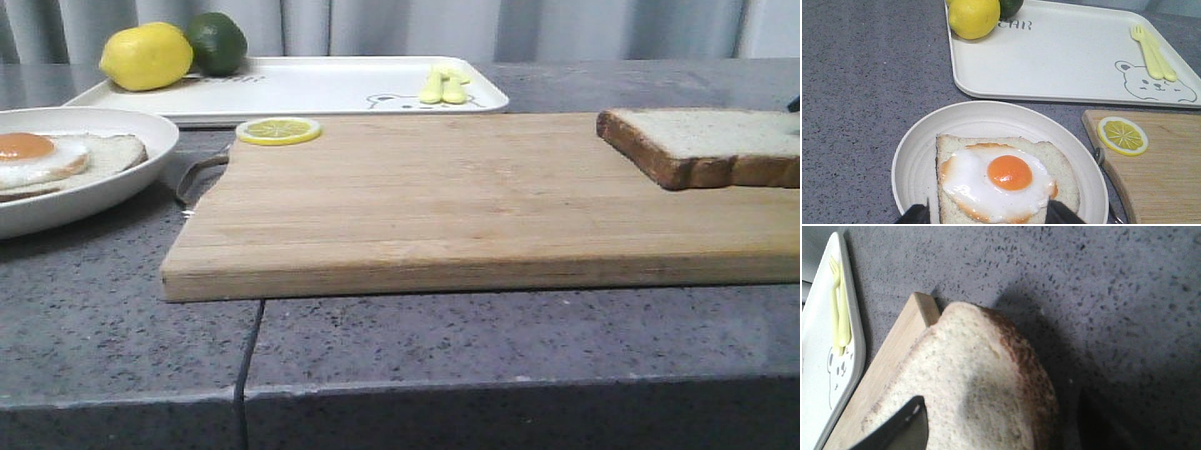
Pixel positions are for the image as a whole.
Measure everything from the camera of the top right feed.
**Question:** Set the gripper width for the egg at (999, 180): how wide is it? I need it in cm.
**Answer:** About 9.0 centimeters.

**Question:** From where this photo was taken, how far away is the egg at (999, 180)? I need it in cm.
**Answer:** About 30.9 centimeters.

